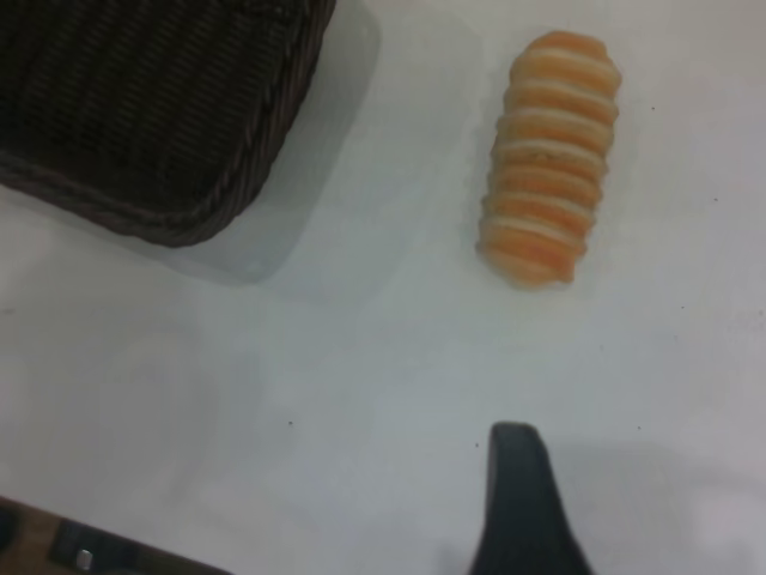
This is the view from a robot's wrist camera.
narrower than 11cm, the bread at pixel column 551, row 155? yes
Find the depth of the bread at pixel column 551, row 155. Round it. 39cm
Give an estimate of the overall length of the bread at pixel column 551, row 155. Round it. 15cm
